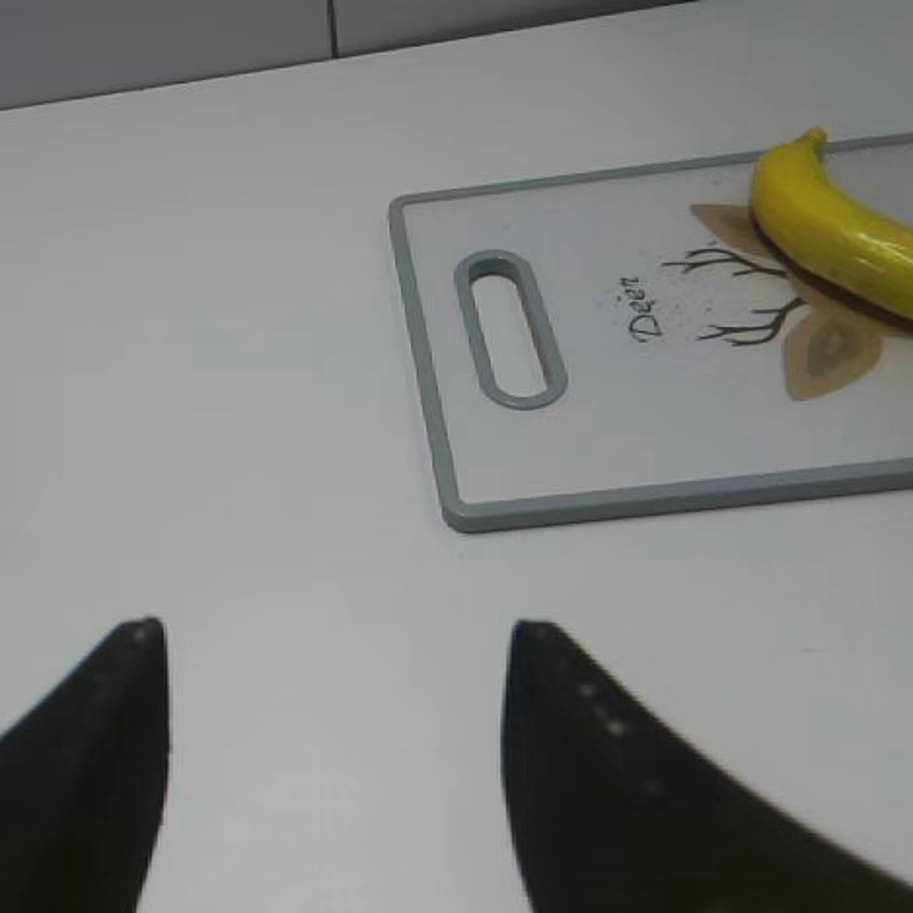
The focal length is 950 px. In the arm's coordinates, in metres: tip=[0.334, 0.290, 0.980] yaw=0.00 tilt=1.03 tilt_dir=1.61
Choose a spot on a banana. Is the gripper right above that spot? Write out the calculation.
Banana: pixel (863, 252)
Spot straight below the gripper: below the picture
Gap right in the picture: about 0.232 m
Gap up in the picture: about 0.291 m
Picture right, in the arm's axes = (cos(yaw), sin(yaw)) = (cos(0.00), sin(0.00)) = (1.000, 0.000)
Picture up, in the arm's axes = (-sin(yaw), cos(yaw)) = (0.000, 1.000)
Move = gap right * picture right + gap up * picture up = 0.232 * (1.000, 0.000) + 0.291 * (0.000, 1.000) = (0.232, 0.291) m
Goal = tip + move = (0.334, 0.290) + (0.232, 0.291) = (0.566, 0.581) m
Distance to move = sqrt(0.232^2 + 0.291^2) = 0.372 m
Lined up (within 0.02 m)? 0.372 >= 0.02, so no
